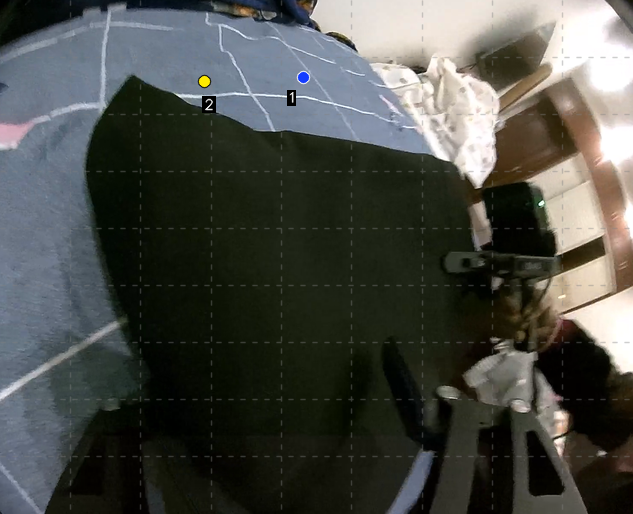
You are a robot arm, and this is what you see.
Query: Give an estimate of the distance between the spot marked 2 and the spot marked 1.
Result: 14.3 centimeters.
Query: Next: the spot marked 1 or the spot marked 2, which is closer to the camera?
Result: The spot marked 2.
